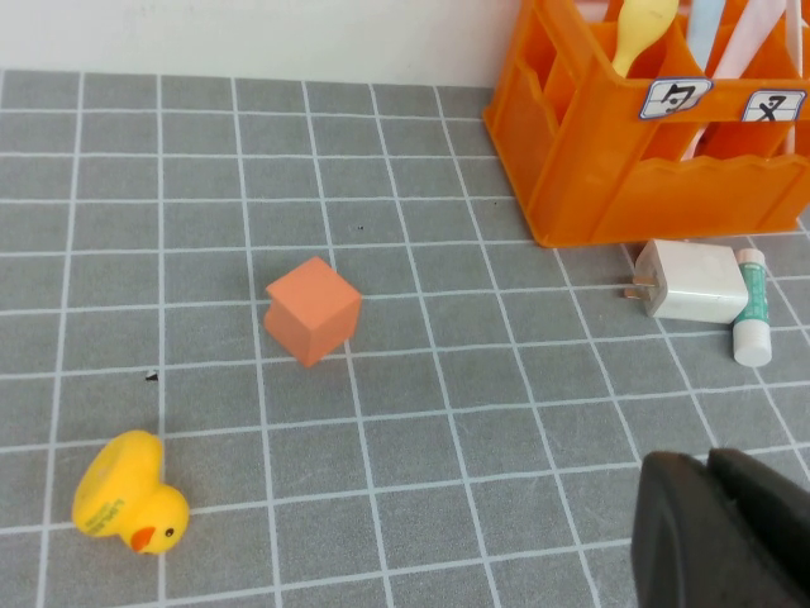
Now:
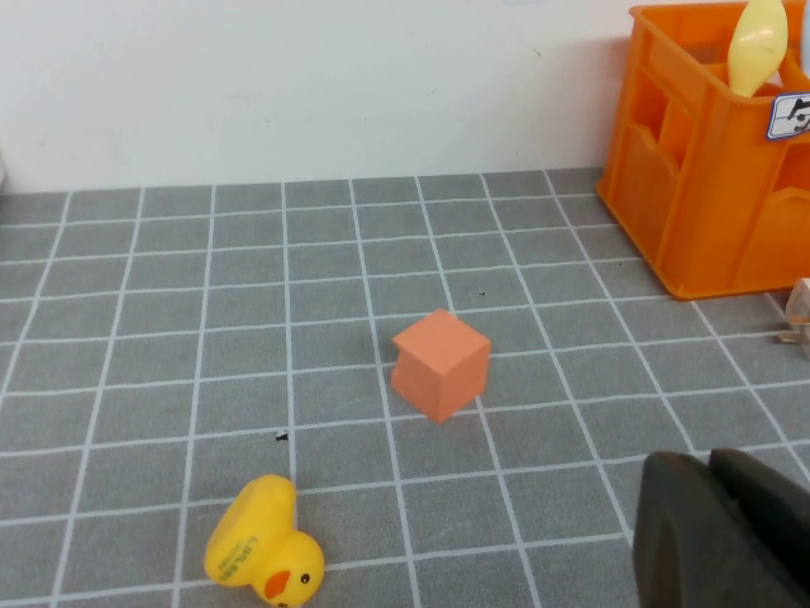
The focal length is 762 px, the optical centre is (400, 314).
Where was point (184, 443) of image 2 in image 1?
[50, 380]
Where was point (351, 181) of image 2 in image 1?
[233, 81]
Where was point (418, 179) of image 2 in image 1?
[305, 84]
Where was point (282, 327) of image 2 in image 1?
[155, 253]
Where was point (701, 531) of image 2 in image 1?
on the gripper
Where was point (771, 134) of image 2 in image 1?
[643, 115]
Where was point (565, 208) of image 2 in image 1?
[450, 134]
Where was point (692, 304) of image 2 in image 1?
[554, 252]
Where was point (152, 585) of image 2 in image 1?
[21, 527]
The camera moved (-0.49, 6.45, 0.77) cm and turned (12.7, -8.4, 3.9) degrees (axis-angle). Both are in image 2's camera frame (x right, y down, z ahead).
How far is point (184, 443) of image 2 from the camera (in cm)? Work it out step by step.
Match in image 1: (50, 380)
Lens distortion: small
Corrected for the turn = (50, 380) rotated by (-12.7, 8.4, -3.9) degrees = (176, 568)
Disparity in y = 568 - 443 = 125 px
Pixels from centre = 568 - 314 = 254 px
Depth = (focal length · move down - pixels from centre · move ahead) / disparity = (762 · 6.45 - 254 · 0.77) / 125 = (4914.9 - 195.58) / 125 = 4719.32 / 125 = 37.8 cm
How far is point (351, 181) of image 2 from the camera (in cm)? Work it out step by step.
Match in image 1: (233, 81)
Lens distortion: small
Corrected for the turn = (233, 81) rotated by (-12.7, 8.4, -3.9) degrees = (343, 267)
Disparity in y = 267 - 181 = 86 px
Pixels from centre = 267 - 314 = -47 px
Depth = (focal length · move down - pixels from centre · move ahead) / disparity = (762 · 6.45 - (-47) · 0.77) / 86 = (4914.9 - (-36.19)) / 86 = 4951.09 / 86 = 57.6 cm
